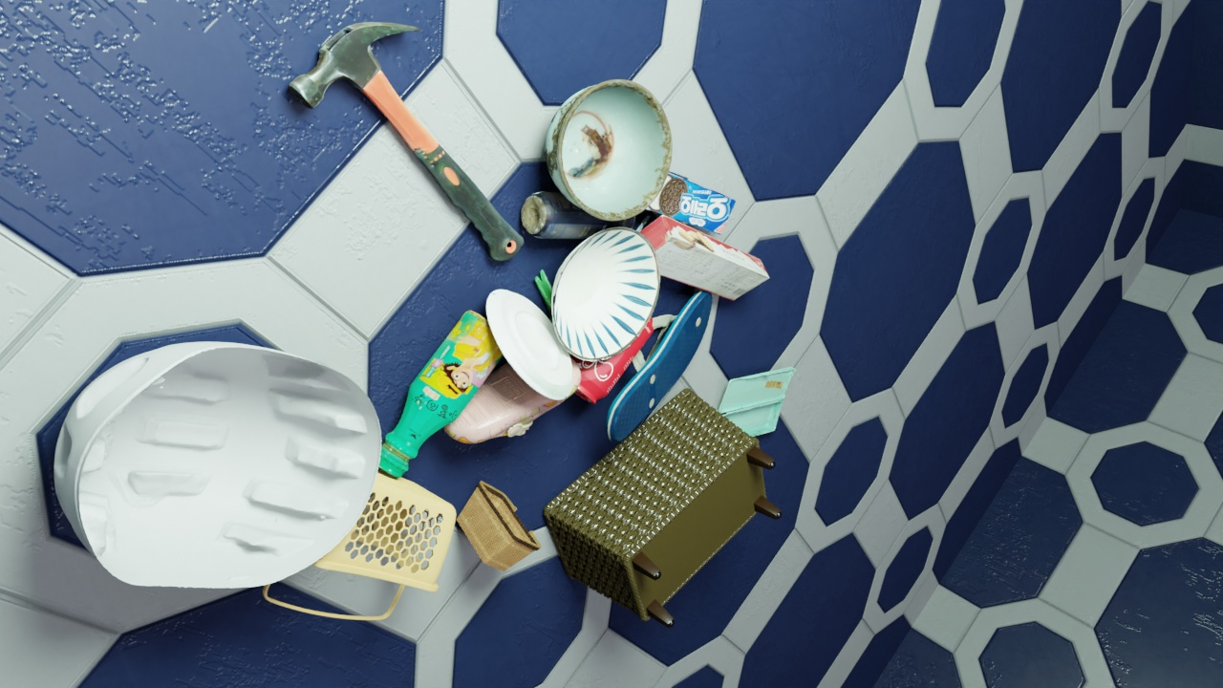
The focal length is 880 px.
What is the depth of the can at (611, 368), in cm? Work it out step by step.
Edges: (652, 318), (579, 396)
Real size: about 14.8 cm
Apparent size = sqrt((652 - 579)^2 + (396 - 318)^2) = 107 px
Distance from the camera = focal length * real size / apparent size = 880 * 14.8 / 107 = 121.7 cm
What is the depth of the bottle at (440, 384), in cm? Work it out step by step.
Edges: (488, 326), (380, 470)
Real size: about 21.3 cm
Apparent size = sqrt((488 - 380)^2 + (470 - 326)^2) = 180 px
Distance from the camera = focal length * real size / apparent size = 880 * 21.3 / 180 = 104.1 cm
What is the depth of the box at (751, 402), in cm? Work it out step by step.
Edges: (774, 369), (752, 437)
Real size: about 12.6 cm
Apparent size = sqrt((774 - 752)^2 + (437 - 369)^2) = 71 px
Distance from the camera = focal length * real size / apparent size = 880 * 12.6 / 71 = 156.2 cm
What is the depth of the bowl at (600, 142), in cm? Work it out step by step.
Edges: (610, 79), (610, 221)
Real size: about 16.8 cm
Apparent size = 221 - 79 = 142 px
Distance from the camera = focal length * real size / apparent size = 880 * 16.8 / 142 = 104.1 cm
